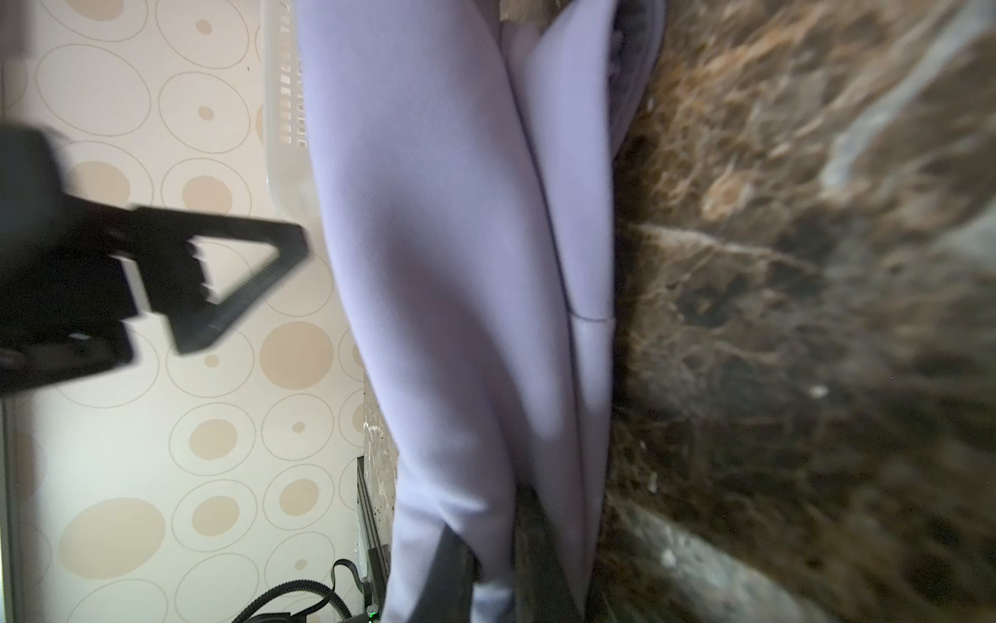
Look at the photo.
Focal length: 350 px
After spinning the image half a turn, is the white basket seen at (285, 137) on the right-hand side? Answer: yes
Of the two sideways gaps around the white basket seen at (285, 137), is the gap to the left border the larger one? Answer: no
